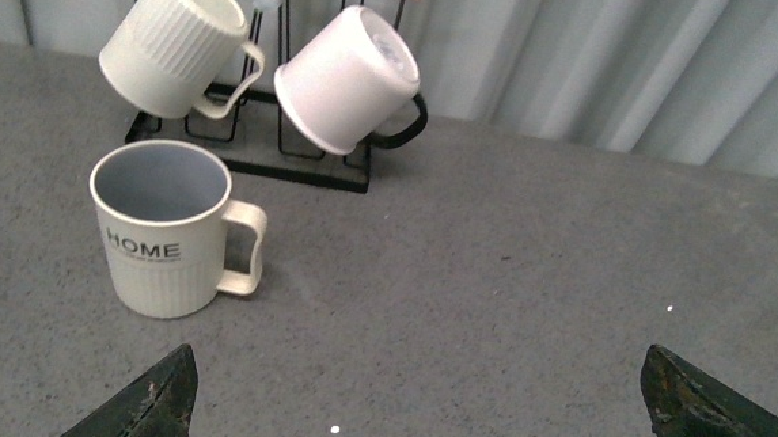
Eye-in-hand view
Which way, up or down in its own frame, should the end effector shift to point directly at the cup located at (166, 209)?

down

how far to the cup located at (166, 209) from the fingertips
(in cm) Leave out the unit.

33.6

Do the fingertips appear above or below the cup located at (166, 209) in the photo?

below

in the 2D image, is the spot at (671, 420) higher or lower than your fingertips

lower

